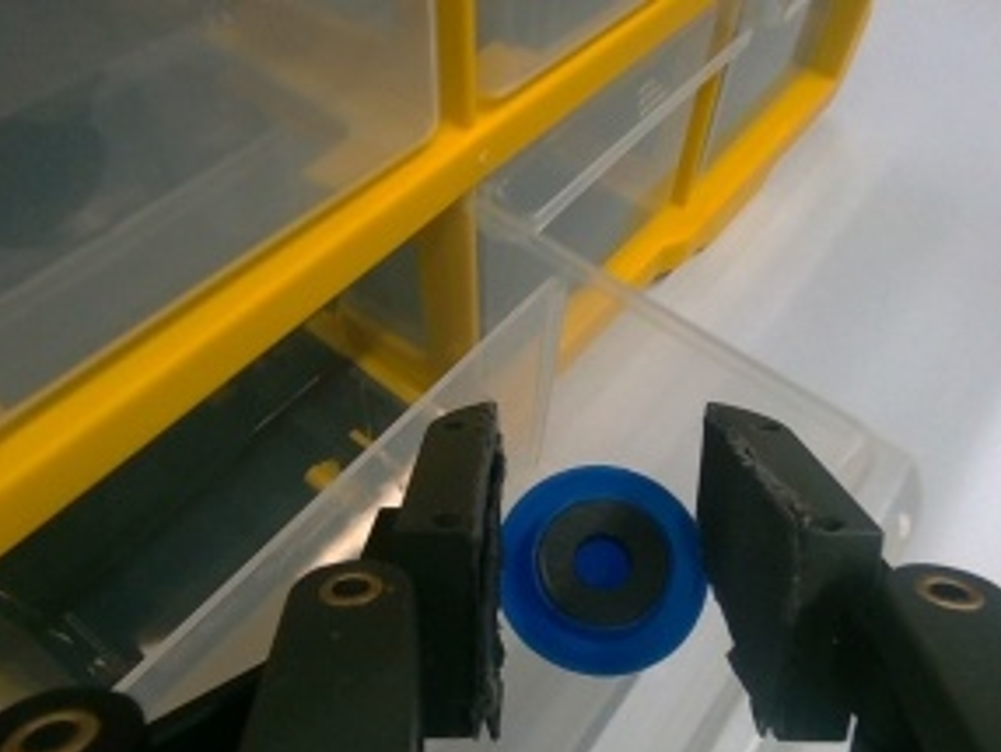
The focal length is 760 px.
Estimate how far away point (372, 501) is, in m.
0.12
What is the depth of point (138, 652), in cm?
20.0
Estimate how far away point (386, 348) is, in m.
0.23
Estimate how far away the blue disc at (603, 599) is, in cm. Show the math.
Real span ≈ 2.4 cm
Edges: (603, 466), (603, 673)
Span in pixels = 673 - 466 = 207 px
Distance = focal length · real span / span in pixels = 760 · 2.4 / 207 = 8.8 cm
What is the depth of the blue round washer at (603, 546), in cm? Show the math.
Real span ≈ 2.4 cm
Edges: (603, 466), (603, 673)
Span in pixels = 673 - 466 = 207 px
Distance = focal length · real span / span in pixels = 760 · 2.4 / 207 = 8.8 cm
